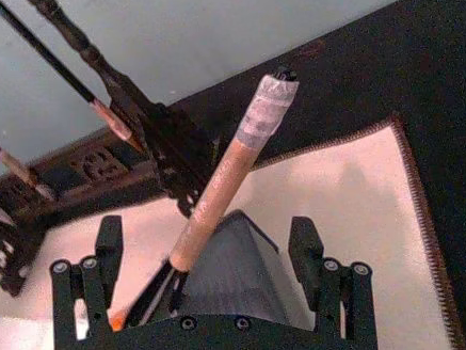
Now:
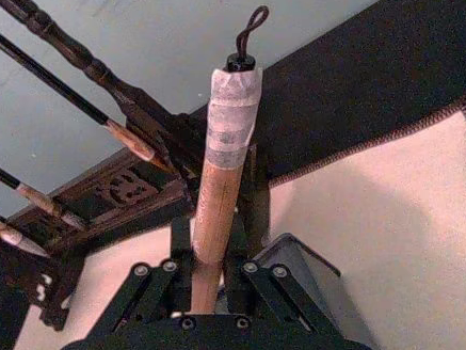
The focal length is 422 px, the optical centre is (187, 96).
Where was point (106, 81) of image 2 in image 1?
[98, 65]
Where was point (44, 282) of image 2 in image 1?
[6, 249]
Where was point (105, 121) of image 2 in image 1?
[92, 99]
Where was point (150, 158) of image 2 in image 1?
[128, 138]
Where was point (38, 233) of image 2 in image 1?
[7, 201]
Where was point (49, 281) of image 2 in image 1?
[11, 249]
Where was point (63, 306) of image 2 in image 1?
[21, 275]
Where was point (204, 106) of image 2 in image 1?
[175, 102]
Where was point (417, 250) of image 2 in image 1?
[341, 233]
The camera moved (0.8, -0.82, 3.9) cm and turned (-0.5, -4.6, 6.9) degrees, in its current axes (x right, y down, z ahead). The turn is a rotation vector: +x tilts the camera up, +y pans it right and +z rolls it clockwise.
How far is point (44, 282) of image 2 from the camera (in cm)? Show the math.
Match in image 1: (6, 249)
Lens distortion: small
Without the rotation = (6, 249) rotated by (0.5, 4.6, -6.9) degrees = (64, 259)
Shift in y = 259 − 282 = -23 px
Pixels from centre = 259 − 96 = 163 px
Depth = (focal length × move down − pixels from centre × move ahead) / shift = (422 × (-0.82) − 163 × 3.9) / (-23) = (-346.04 − 635.7) / (-23) = -981.74 / (-23) = 42.7 cm
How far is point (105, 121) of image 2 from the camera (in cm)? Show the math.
Match in image 1: (92, 99)
Lens distortion: small
Without the rotation = (92, 99) rotated by (0.5, 4.6, -6.9) degrees = (128, 105)
Shift in x = 128 − 105 = 23 px
Pixels from centre = 128 − 187 = -59 px
Depth = (focal length × move right − pixels from centre × move ahead) / shift = (422 × 0.8 − (-59) × 3.9) / 23 = (337.6 − (-230.1)) / 23 = 567.7 / 23 = 24.7 cm
